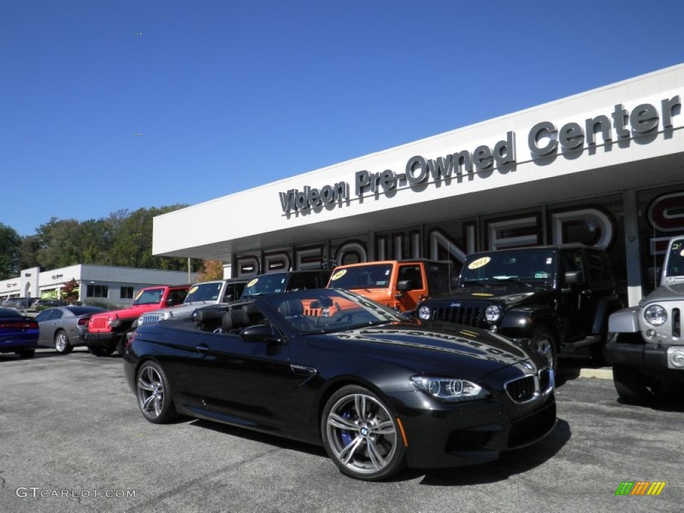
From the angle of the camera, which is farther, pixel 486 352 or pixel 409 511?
pixel 486 352

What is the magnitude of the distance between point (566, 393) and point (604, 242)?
824cm

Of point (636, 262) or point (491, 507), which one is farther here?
point (636, 262)

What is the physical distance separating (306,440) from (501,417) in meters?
1.53

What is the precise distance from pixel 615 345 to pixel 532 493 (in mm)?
2795

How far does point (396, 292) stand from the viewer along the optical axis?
33.9 feet

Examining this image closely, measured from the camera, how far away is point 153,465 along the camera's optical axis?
175 inches

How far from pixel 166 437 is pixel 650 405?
16.5ft

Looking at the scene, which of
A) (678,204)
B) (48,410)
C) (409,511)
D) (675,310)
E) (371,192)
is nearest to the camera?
(409,511)

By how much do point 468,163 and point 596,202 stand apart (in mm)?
3544

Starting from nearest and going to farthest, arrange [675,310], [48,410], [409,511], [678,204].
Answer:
[409,511], [675,310], [48,410], [678,204]

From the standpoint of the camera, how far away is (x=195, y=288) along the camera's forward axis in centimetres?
1448

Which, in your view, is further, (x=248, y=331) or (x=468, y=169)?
(x=468, y=169)

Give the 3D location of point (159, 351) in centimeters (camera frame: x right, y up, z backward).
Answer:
(-190, -99, -584)

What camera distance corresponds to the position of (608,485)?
3633 millimetres

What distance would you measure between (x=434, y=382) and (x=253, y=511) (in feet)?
4.57

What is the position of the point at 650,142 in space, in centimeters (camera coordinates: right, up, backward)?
(589, 218, -1070)

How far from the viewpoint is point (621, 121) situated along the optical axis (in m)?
11.0

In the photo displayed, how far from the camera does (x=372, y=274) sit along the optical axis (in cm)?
1093

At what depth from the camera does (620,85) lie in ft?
37.0

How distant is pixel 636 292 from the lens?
13.4 m

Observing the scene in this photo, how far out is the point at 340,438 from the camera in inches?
159

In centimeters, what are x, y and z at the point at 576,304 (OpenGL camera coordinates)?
(341, -70, -814)
